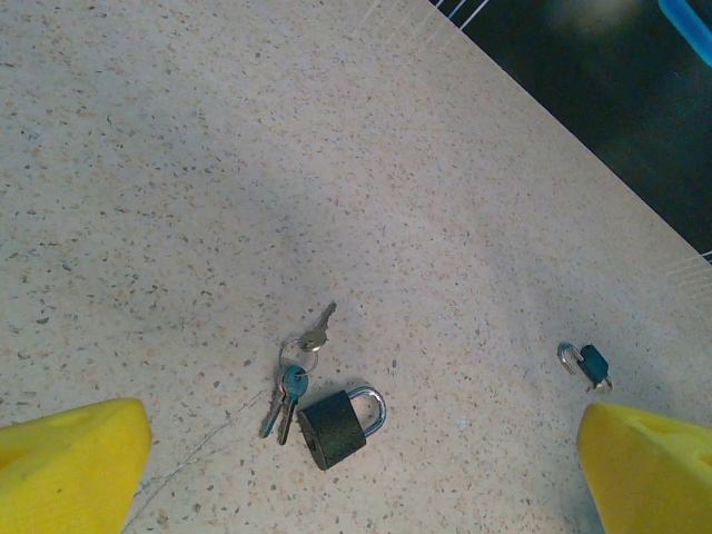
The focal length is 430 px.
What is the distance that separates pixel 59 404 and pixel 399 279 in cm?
20.4

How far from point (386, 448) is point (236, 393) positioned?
9.4 centimetres

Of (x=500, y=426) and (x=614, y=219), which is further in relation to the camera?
(x=614, y=219)

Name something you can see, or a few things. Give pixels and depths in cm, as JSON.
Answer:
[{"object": "dark padlock", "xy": [330, 429], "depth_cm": 22.3}, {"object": "small teal padlock", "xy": [590, 364], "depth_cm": 37.5}]

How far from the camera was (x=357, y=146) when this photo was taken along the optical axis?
0.33 metres

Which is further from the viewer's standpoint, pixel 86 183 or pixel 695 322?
pixel 695 322

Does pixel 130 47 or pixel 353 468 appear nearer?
pixel 353 468

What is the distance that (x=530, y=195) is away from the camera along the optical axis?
440 mm

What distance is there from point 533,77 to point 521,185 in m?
0.17

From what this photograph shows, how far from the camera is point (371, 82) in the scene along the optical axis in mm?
367

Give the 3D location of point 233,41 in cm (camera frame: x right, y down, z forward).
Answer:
(-8.6, -15.7, 30.1)

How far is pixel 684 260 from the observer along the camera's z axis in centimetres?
60.2

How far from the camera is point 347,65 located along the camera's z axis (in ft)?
1.18

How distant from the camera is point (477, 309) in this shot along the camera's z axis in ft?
1.10

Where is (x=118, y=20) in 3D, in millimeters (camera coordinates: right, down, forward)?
(-143, -148, 258)

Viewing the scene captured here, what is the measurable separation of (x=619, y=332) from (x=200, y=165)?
422 mm

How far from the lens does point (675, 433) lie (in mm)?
75

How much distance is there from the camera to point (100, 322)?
196 mm
